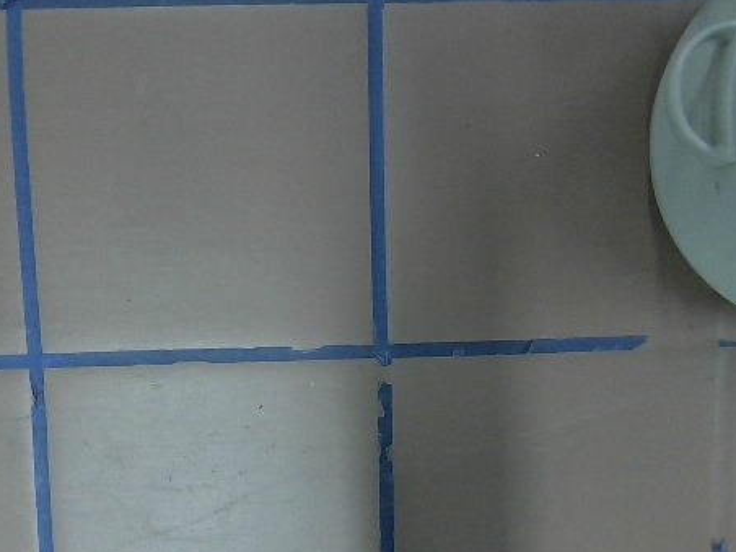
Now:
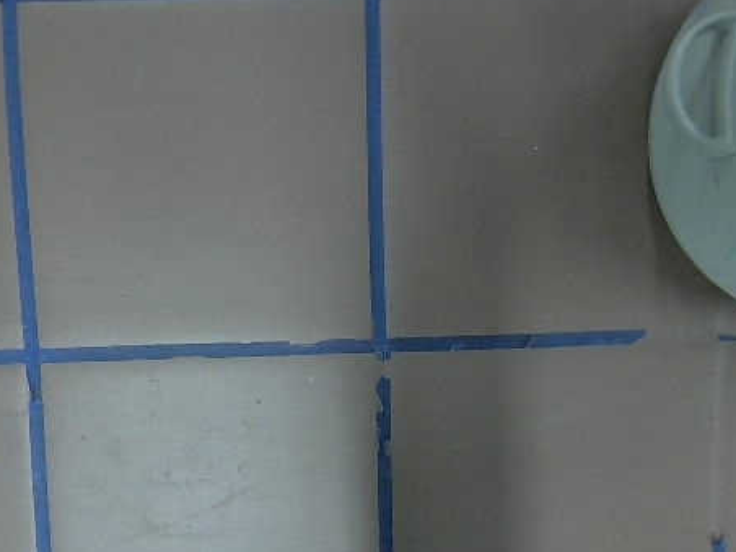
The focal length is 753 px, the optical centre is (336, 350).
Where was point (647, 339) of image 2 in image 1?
[648, 345]
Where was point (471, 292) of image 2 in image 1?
[472, 298]
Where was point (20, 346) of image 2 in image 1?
[23, 351]
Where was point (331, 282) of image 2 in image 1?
[333, 288]
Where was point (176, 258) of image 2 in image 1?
[179, 263]
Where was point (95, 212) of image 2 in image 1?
[98, 218]
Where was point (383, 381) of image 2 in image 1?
[384, 387]
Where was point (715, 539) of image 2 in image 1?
[716, 544]
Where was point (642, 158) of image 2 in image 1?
[643, 165]
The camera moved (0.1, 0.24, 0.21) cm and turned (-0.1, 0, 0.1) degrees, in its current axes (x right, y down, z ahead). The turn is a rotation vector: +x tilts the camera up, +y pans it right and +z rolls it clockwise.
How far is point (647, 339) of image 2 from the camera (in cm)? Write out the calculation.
Same point in image 1: (648, 345)
Lens distortion: small
Without the rotation = (648, 345) rotated by (0.1, 0, -0.1) degrees = (648, 343)
Parallax in y = 343 − 339 = 4 px, too small to triangulate
Estimated depth ≈ 52.5 cm
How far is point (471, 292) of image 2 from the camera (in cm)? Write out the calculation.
Same point in image 1: (472, 298)
Lens distortion: small
Without the rotation = (472, 298) rotated by (0.1, 0, -0.1) degrees = (472, 296)
Parallax in y = 296 − 292 = 4 px, too small to triangulate
Estimated depth ≈ 51.9 cm
